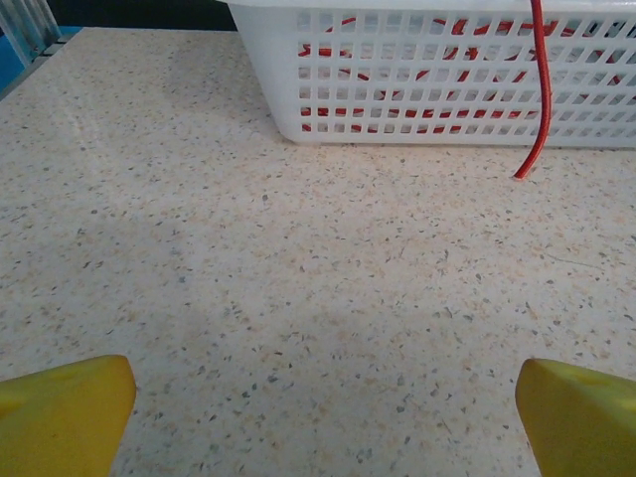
Approach-axis distance from fingertips to the white basket seen at <433, 72>, please.
About 159 millimetres.

Which way, and how far, should the hand shift sideways to be centered on the white basket seen at <433, 72>?
Right: 58 millimetres.

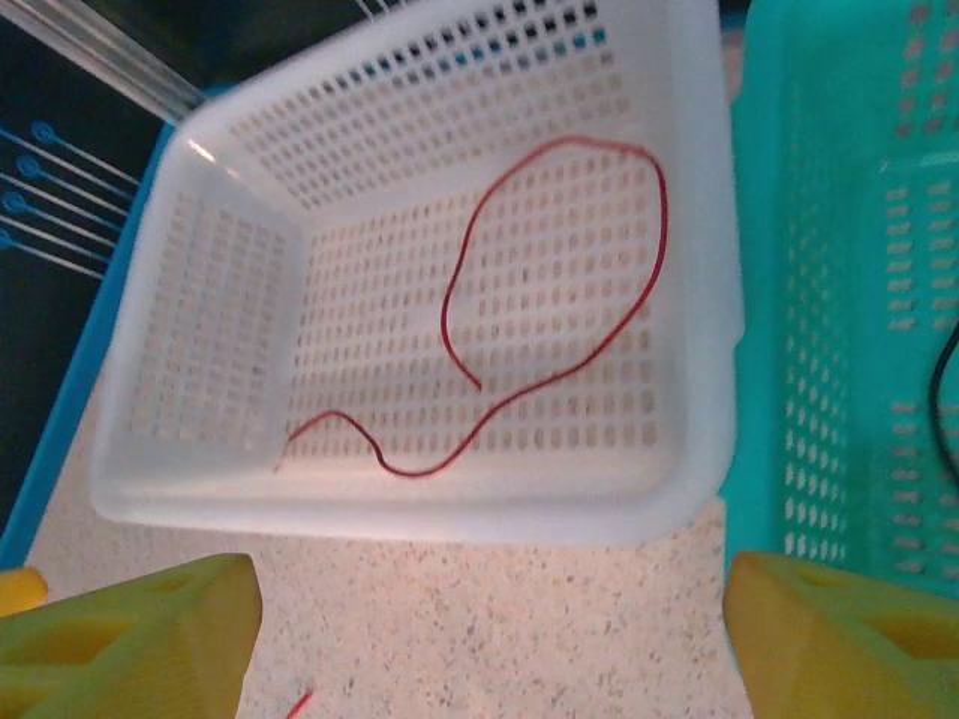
Approach-axis distance from fingertips to the white basket seen at <315, 198>, please.
About 370 millimetres.

Which way, and how far, should the hand shift sideways to be centered on the teal basket seen at <847, 108>?
Right: 149 millimetres.

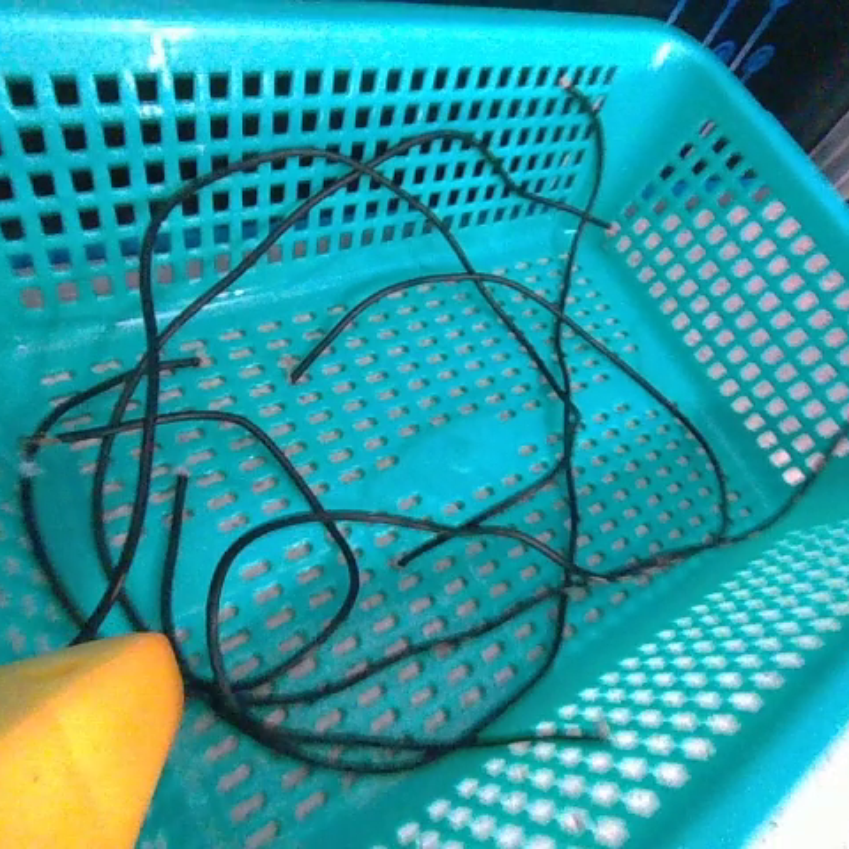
Approach-axis distance from fingertips to the green basket seen at <741, 287>, please.
About 259 millimetres.

Which way, and how far, should the hand shift sideways to be centered on the green basket seen at <741, 287>?
Right: 107 millimetres.

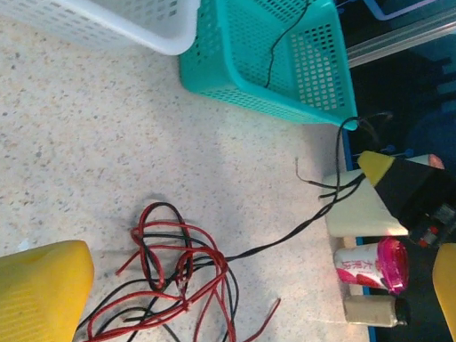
Approach-axis distance from fingertips to the white basket seen at <145, 1>, please.
About 277 millimetres.

Which way, and how far, should the hand shift sideways to be centered on the white basket seen at <145, 1>?
Left: 112 millimetres.

